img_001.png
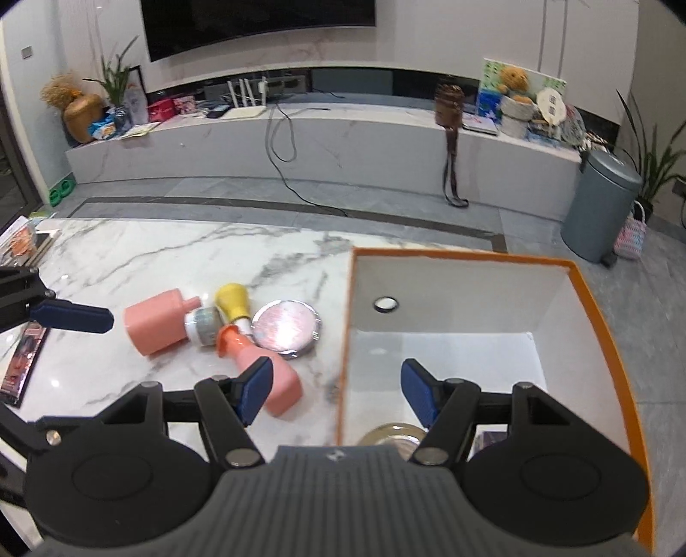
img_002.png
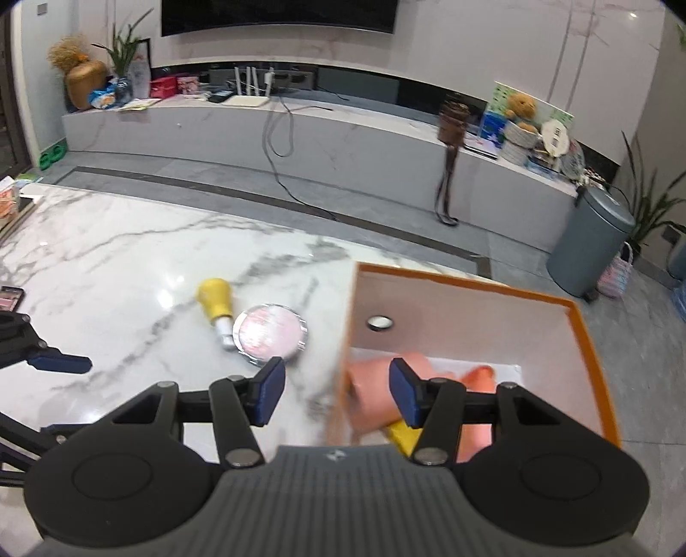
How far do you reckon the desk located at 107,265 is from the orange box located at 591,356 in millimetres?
approx 565 millimeters

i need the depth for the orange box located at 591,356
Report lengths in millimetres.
I'd estimate 202 millimeters.

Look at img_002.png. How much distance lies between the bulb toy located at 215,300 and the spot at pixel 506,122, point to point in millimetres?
Best guess: 1323 millimeters.

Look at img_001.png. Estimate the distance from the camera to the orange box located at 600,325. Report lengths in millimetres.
I'd say 195 millimeters.

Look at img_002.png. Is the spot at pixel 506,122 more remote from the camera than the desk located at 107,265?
yes

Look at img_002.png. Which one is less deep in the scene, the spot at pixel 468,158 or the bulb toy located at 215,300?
The bulb toy located at 215,300 sits closer.

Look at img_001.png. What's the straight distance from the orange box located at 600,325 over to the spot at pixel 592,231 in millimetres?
Around 1057 millimeters.

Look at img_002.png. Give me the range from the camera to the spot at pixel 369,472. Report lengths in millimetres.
About 51 millimeters from the camera.

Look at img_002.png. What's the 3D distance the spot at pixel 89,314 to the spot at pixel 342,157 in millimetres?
Looks like 1119 millimeters.

